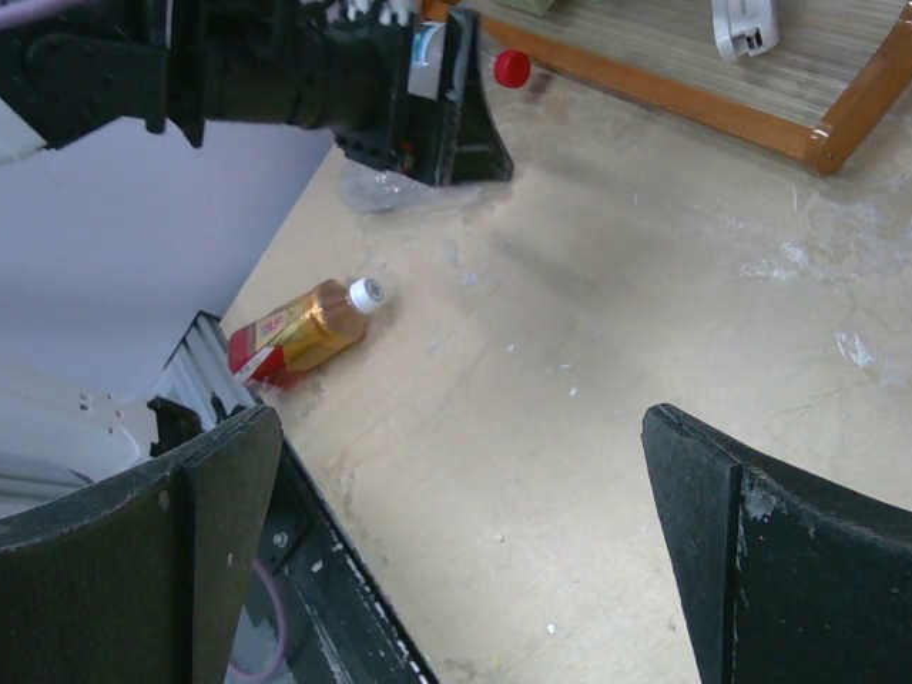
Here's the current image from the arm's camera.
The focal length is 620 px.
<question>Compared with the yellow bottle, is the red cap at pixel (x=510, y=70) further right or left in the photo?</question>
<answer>right</answer>
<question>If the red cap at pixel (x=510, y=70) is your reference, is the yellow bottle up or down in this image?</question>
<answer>down</answer>
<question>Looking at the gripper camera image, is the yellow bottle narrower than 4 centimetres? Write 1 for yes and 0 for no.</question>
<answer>0</answer>
